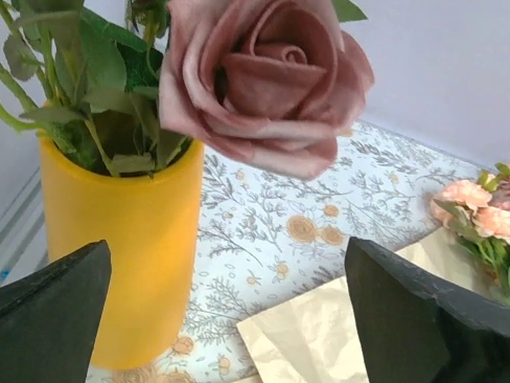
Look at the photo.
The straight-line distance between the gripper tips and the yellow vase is 10 centimeters.
